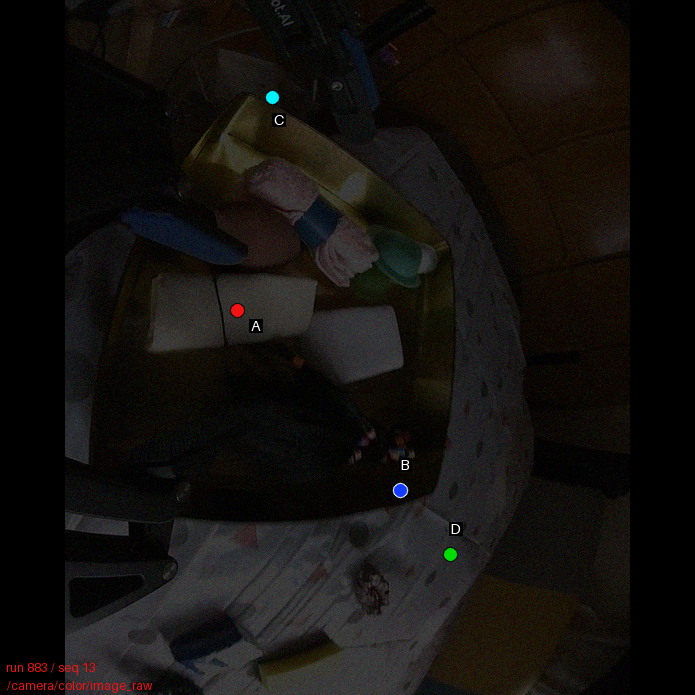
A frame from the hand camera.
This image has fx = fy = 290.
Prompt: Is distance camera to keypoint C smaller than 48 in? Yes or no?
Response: yes

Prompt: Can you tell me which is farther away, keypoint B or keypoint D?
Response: keypoint D

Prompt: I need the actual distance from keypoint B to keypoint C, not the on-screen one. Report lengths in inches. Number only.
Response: 34.6

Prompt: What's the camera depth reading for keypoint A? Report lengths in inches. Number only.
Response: 6.2

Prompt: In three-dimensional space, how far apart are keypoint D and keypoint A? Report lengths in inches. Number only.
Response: 19.6

